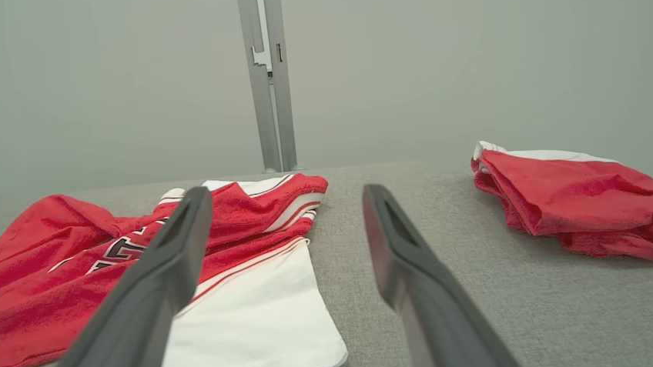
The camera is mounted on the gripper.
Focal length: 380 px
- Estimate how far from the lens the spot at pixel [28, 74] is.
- It's roughly 27.5 inches from the lens.
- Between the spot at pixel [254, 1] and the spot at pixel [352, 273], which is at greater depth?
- That would be the spot at pixel [254, 1].
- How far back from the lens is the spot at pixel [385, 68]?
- 29.7 inches or so.
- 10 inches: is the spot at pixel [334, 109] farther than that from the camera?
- yes
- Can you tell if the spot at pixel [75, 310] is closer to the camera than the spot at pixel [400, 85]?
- yes
